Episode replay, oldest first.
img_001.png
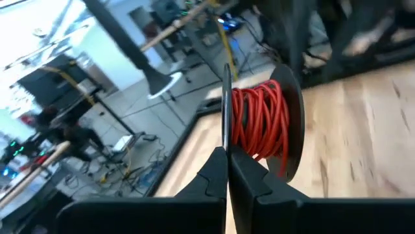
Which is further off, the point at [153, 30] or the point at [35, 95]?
the point at [153, 30]
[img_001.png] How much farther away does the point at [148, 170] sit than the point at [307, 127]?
1.85 m
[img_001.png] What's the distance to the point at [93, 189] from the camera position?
2.42 m
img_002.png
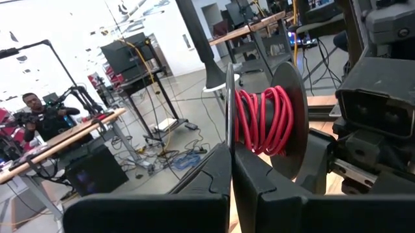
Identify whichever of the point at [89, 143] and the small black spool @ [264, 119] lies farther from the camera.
the point at [89, 143]
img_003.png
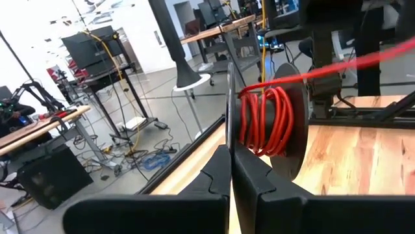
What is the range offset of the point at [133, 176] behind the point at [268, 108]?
2.00 m
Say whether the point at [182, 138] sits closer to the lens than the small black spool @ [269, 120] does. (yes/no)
no
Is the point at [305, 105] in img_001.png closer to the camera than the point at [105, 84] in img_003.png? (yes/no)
yes
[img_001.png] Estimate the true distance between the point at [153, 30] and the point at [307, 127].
3.18 m
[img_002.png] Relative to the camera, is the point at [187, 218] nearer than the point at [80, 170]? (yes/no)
yes
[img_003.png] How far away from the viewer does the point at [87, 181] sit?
2.29 m
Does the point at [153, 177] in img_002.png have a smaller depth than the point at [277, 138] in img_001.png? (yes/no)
no
